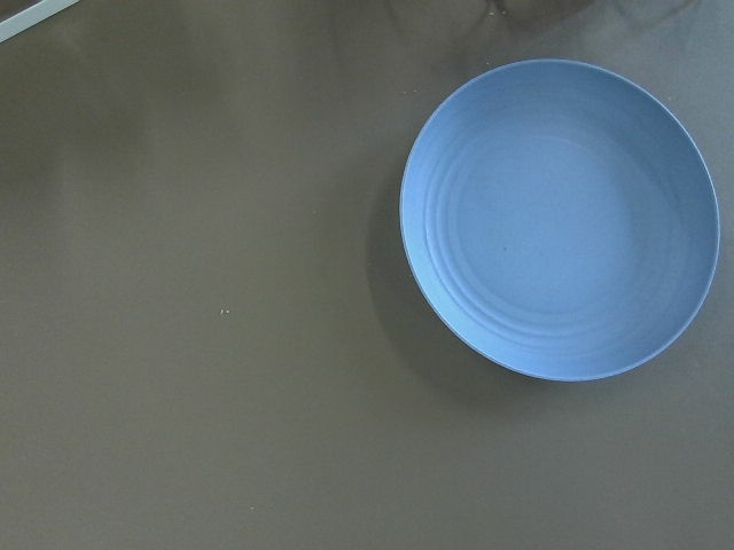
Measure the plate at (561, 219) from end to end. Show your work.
Actual size ≈ 22.7 cm
Edges: (442, 102), (678, 337)
Size in pixels = √((678 − 442)² + (337 − 102)²) = 333 px
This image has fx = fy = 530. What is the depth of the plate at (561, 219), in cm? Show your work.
Distance from the camera = focal length × actual size / size in pixels = 530 × 22.7 / 333 = 36.1 cm
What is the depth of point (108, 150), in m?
0.373
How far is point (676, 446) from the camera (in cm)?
37.5
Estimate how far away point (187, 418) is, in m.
0.353
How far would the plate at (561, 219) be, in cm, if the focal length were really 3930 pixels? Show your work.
Distance from the camera = focal length × actual size / size in pixels = 3930 × 22.7 / 333 = 267.9 cm
